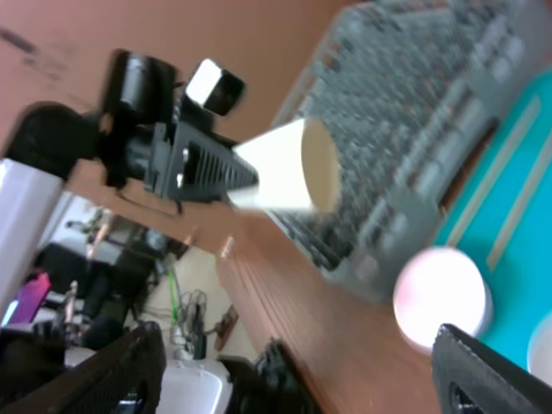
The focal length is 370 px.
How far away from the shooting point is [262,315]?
785 mm

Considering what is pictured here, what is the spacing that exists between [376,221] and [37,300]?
2617mm

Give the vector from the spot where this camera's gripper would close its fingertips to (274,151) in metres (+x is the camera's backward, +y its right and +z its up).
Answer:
(-0.188, -0.006, 0.076)

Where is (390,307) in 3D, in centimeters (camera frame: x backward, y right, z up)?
(-53.8, 16.8, -14.7)

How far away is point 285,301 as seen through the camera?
743 mm

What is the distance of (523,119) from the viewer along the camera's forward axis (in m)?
0.49

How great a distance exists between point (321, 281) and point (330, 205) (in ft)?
1.40

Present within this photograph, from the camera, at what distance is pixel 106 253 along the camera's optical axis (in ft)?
11.49

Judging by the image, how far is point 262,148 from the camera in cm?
29.0

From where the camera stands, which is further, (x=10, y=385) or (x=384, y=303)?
(x=384, y=303)

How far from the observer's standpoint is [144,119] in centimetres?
37.6

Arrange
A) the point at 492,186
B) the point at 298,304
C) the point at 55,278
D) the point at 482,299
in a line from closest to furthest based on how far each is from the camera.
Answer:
the point at 482,299, the point at 492,186, the point at 298,304, the point at 55,278

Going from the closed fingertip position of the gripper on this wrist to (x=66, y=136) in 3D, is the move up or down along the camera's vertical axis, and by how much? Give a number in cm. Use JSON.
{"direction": "up", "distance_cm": 9.9}

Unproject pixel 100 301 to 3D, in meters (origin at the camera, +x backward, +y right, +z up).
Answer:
(-3.436, -1.569, -0.854)

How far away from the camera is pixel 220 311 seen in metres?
2.56

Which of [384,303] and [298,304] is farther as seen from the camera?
[298,304]

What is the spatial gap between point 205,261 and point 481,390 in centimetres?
314.5

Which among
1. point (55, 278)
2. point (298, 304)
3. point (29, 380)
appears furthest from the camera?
point (55, 278)

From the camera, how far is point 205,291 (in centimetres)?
288.2

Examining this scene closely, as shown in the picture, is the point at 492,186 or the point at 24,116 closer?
the point at 24,116

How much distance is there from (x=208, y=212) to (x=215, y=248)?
0.361 ft

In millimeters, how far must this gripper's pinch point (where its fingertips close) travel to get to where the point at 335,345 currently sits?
539

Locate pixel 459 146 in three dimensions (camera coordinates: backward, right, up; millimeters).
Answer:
(-507, 258, 85)

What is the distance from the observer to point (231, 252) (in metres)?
1.03

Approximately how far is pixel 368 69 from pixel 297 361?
0.61m

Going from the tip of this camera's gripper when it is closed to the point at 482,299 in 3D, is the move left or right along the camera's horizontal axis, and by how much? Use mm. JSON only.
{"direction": "right", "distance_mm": 230}

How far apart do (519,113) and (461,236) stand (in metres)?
0.19
